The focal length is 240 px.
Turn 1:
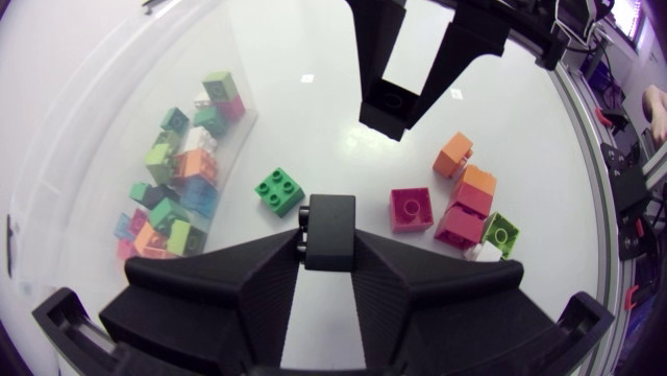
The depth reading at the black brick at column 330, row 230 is ten centimetres.
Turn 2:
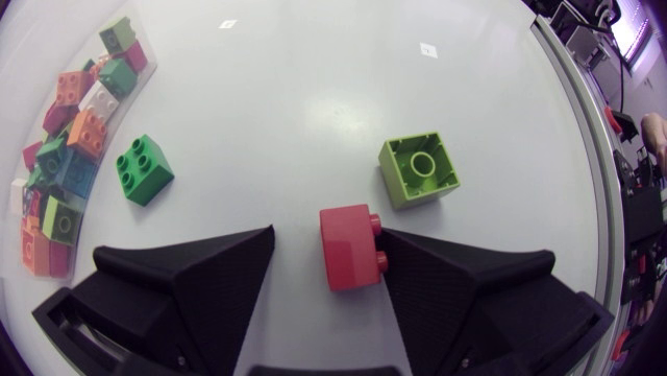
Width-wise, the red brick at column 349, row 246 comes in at two centimetres.
